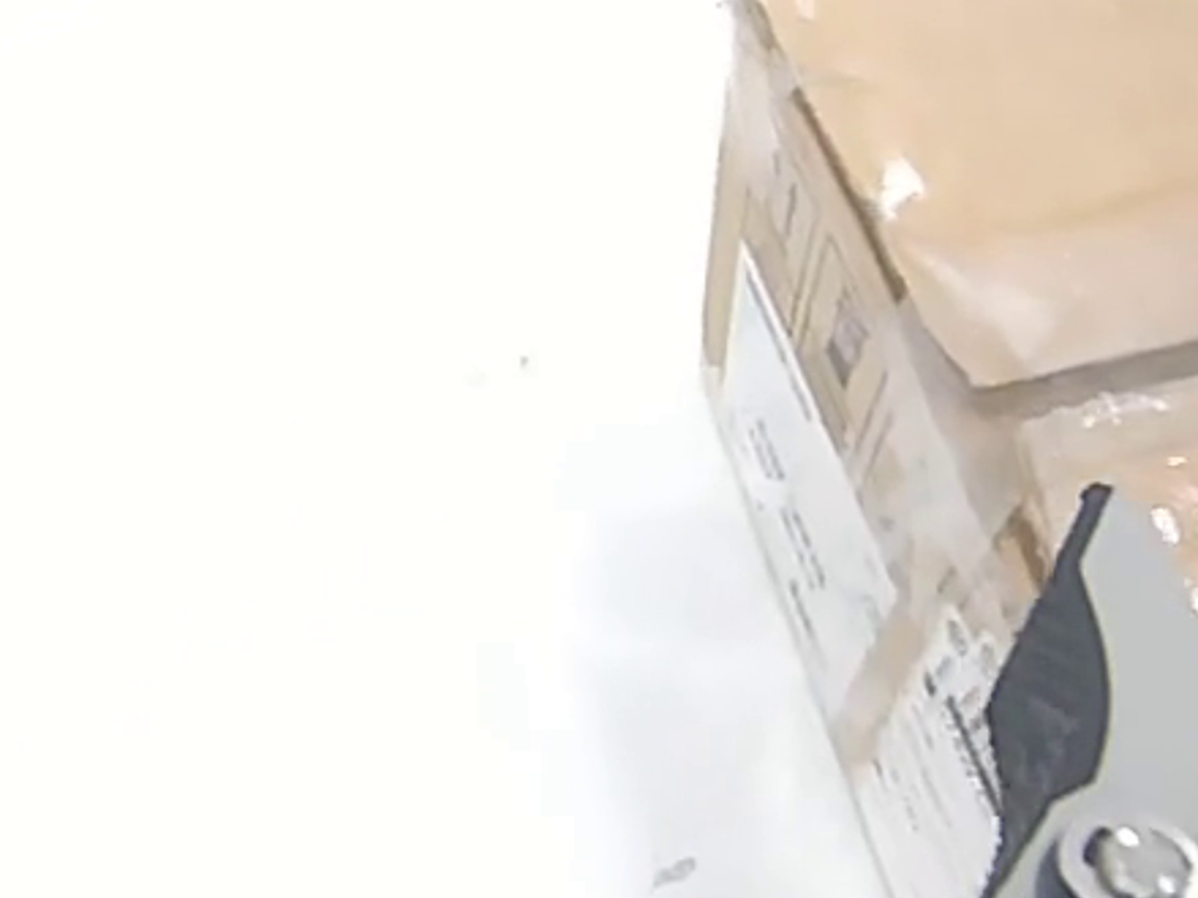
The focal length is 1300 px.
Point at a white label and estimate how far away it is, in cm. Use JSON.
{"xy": [848, 589], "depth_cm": 31.6}
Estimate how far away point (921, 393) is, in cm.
23.8
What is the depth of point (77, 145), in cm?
50.3
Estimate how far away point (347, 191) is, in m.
0.479
